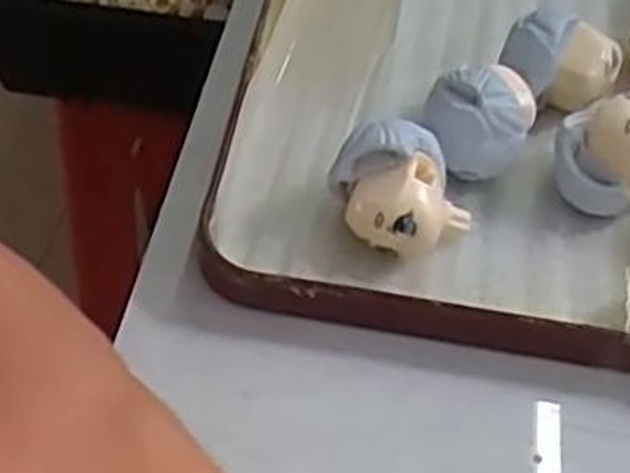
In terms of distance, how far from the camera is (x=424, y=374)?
0.583 feet

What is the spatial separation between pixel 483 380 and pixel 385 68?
0.300 ft

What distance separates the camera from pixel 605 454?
16.7 cm

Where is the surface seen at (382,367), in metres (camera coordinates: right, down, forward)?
(0.013, 0.026, 0.179)

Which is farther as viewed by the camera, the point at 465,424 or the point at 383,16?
the point at 383,16

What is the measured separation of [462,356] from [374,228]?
3.1cm

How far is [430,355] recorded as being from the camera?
7.11 inches

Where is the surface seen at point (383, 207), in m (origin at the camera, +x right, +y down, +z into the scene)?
(0.014, -0.006, 0.180)

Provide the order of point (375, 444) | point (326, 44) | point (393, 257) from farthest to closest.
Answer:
point (326, 44)
point (393, 257)
point (375, 444)

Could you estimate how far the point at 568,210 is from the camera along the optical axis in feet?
0.652

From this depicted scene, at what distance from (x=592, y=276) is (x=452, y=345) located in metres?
0.034

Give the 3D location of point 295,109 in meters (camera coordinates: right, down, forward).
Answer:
(-0.004, -0.030, 0.224)

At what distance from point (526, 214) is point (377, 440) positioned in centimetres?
6.3

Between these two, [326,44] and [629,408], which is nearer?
[629,408]

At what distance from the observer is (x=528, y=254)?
7.66 inches

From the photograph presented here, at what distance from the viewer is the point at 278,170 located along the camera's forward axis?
0.210m

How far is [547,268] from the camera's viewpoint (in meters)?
0.193

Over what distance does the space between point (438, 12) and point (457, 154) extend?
71 millimetres

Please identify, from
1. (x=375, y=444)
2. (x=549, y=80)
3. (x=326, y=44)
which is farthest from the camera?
(x=326, y=44)

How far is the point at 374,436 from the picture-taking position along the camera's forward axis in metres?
0.168

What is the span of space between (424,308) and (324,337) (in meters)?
0.021

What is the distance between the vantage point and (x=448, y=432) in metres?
0.169

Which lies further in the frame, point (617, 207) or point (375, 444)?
point (617, 207)
